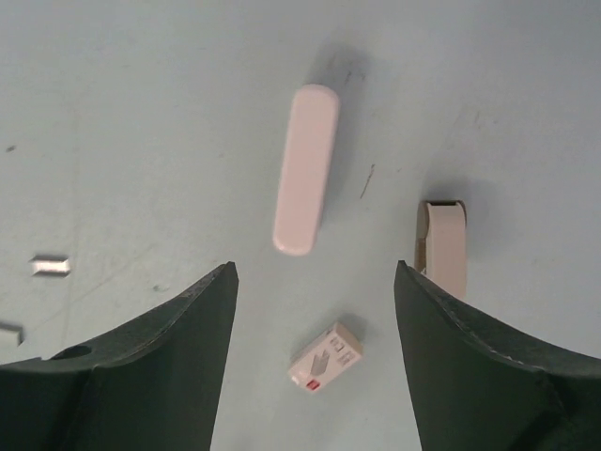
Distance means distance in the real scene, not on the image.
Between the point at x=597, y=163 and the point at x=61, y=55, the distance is 36 centimeters.
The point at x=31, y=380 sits 4 centimeters from the camera.
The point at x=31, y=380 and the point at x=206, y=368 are 7 centimeters apart.
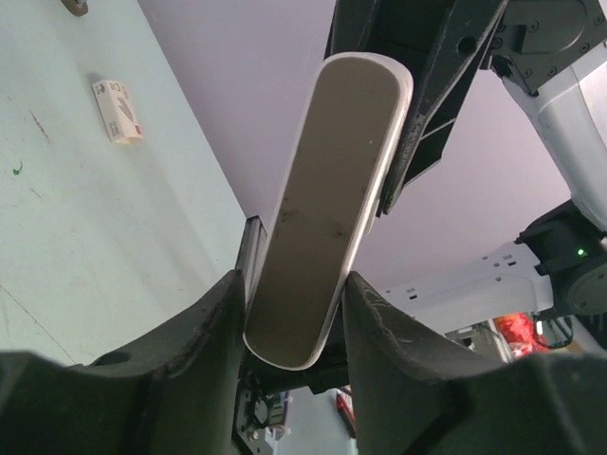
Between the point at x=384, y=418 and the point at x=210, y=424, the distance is 3 centimeters.
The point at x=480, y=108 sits 63 centimeters from the camera.
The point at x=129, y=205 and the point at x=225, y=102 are 33 centimeters apart.
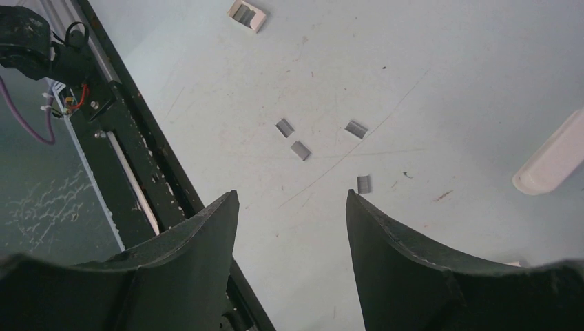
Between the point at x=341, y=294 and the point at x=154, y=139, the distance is 38 centimeters.
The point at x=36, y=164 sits 57 centimeters from the camera.
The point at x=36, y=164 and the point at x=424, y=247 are 72 centimeters apart.
